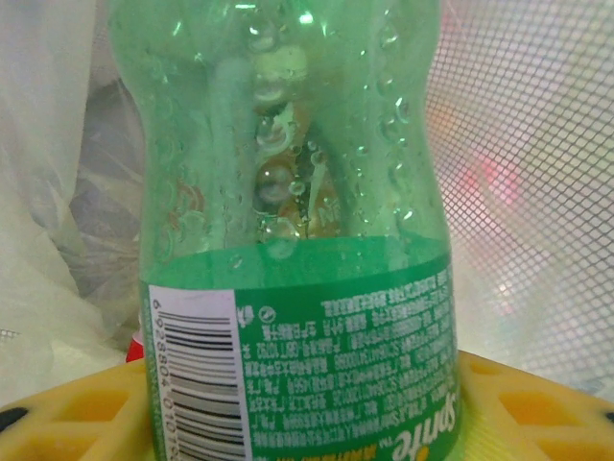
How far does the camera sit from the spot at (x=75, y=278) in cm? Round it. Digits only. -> 25
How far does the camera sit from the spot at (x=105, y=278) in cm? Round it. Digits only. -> 26
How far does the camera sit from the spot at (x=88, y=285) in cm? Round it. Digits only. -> 26
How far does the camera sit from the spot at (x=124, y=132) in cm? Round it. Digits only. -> 24
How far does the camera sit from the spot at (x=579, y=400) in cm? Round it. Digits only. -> 7
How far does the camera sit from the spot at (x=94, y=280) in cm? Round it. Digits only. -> 26
